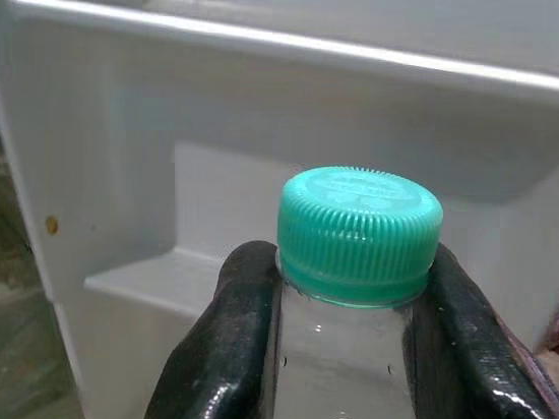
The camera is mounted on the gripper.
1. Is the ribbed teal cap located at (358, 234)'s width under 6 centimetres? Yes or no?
yes
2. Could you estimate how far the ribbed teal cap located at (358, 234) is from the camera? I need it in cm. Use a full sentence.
The range from the camera to the ribbed teal cap located at (358, 234) is 6.7 centimetres.
